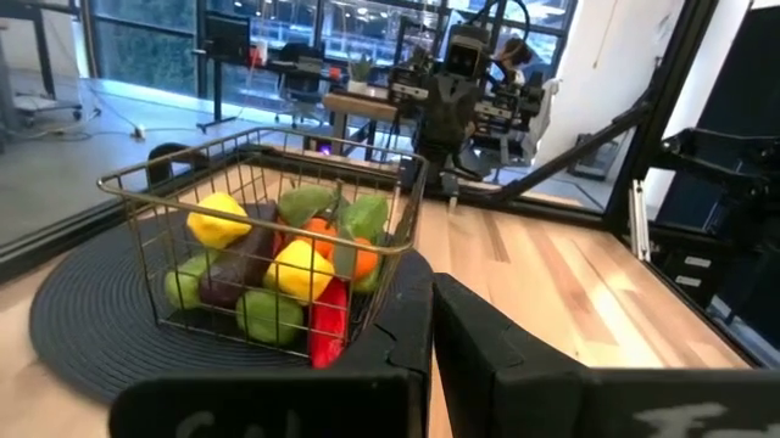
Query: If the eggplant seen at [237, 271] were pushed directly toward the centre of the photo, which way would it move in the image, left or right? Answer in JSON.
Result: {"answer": "right"}
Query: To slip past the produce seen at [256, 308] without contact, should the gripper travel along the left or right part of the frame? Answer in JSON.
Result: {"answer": "right"}
